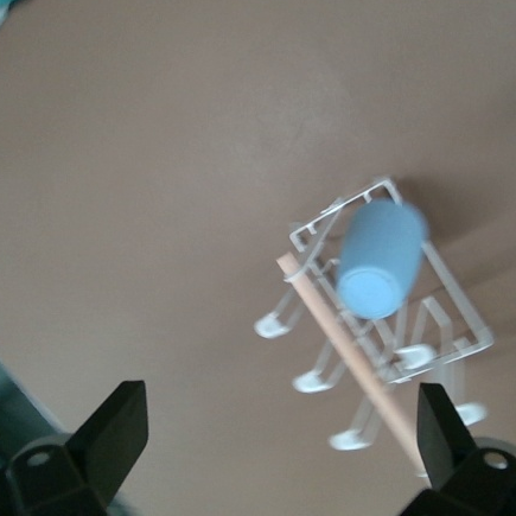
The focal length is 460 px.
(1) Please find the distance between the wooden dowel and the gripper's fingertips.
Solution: approximately 224 mm
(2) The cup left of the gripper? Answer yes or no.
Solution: no
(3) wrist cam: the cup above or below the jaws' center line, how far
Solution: up: 28 mm
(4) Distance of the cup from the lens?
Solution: approximately 367 mm
